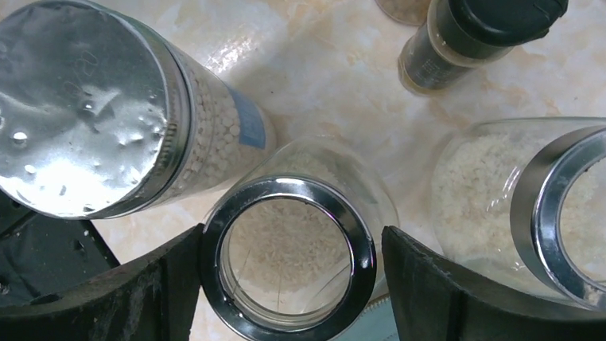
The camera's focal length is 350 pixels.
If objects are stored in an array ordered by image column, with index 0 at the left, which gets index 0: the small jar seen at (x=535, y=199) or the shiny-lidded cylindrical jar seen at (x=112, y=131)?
the shiny-lidded cylindrical jar
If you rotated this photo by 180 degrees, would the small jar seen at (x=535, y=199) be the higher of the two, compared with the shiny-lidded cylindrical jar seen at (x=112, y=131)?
yes
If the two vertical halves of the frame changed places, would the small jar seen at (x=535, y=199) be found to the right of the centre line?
no
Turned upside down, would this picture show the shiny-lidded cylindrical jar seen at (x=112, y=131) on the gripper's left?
no
